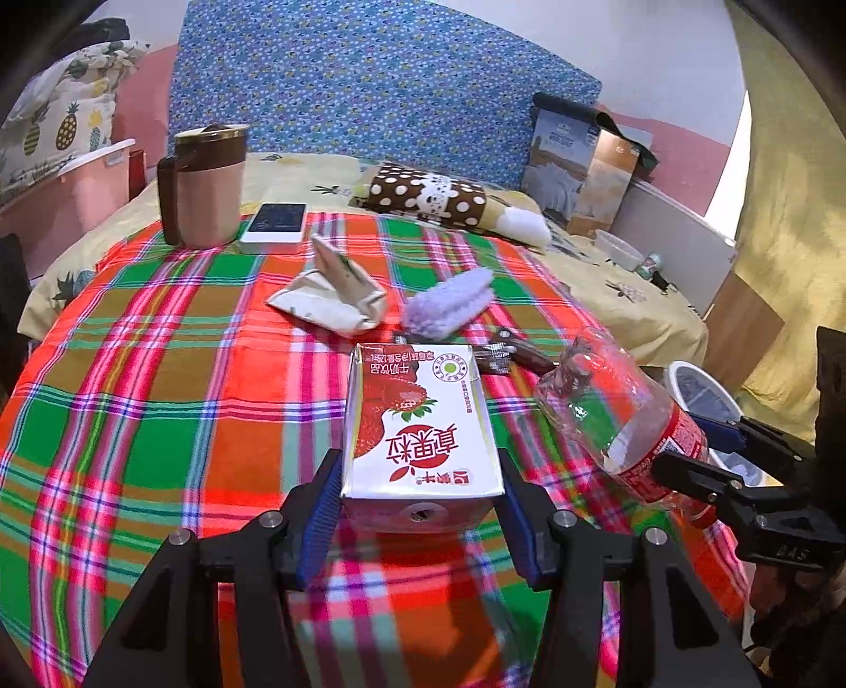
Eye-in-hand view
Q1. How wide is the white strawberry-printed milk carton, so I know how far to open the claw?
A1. 5.0 centimeters

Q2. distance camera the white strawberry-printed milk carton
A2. 11.2 centimeters

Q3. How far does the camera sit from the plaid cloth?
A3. 14.8 centimeters

